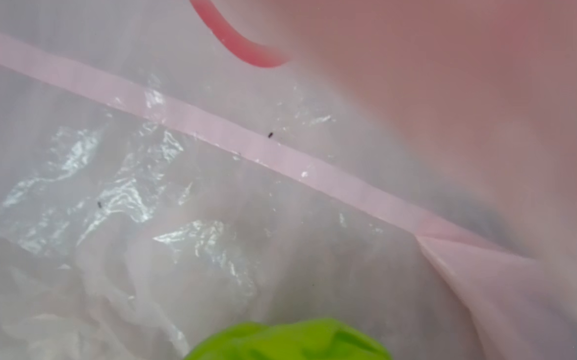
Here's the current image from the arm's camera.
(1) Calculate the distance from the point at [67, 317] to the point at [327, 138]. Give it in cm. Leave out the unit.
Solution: 11.1
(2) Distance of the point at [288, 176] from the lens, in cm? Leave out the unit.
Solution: 12.4
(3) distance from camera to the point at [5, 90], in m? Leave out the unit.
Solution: 0.122
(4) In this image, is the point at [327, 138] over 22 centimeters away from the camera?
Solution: no
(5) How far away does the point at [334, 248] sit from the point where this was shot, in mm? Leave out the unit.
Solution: 121
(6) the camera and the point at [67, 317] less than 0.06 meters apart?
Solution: no
